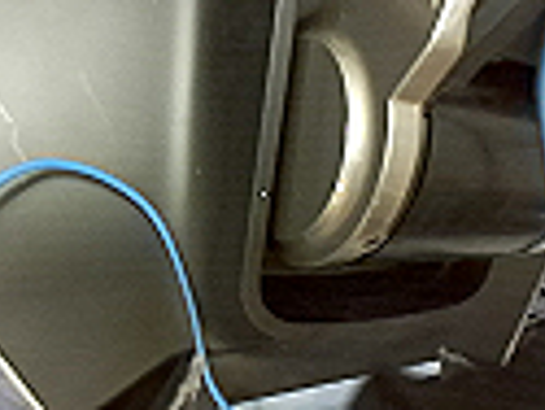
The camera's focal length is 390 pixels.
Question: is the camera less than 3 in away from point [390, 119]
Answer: no

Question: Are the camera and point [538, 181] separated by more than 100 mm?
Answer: yes

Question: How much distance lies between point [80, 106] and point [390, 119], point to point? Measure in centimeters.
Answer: 13.8 cm

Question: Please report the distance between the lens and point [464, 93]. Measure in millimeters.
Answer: 165 mm

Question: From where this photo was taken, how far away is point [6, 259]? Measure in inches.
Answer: 6.5 in

